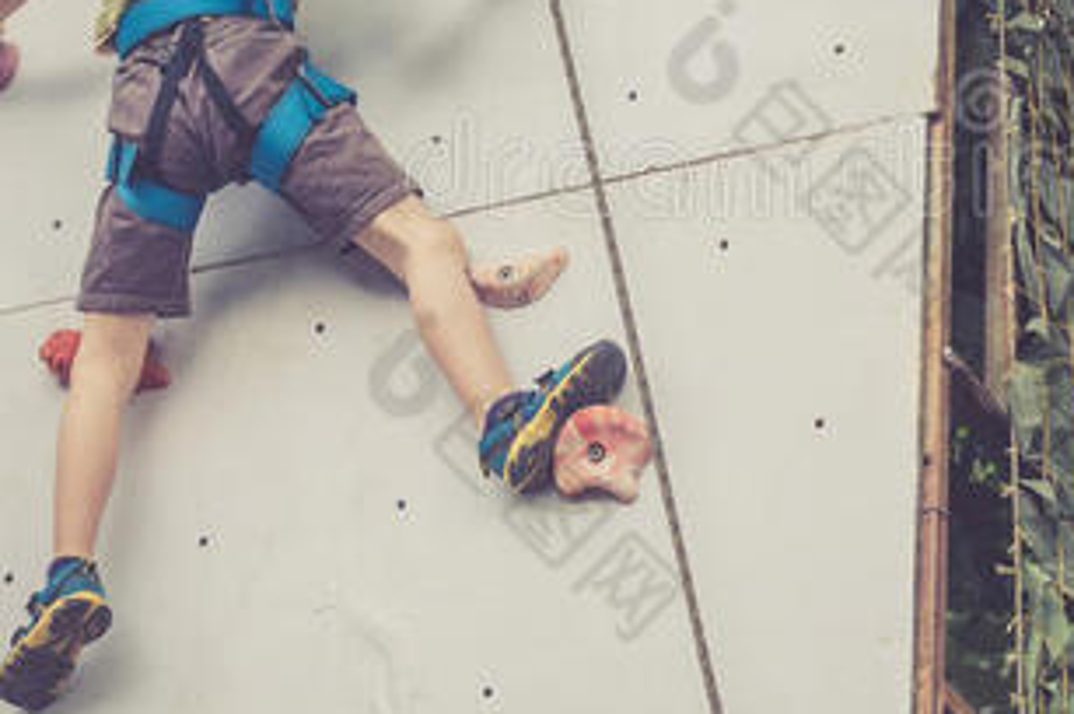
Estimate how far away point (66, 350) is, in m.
5.375
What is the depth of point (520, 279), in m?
5.035
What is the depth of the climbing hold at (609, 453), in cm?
479.3
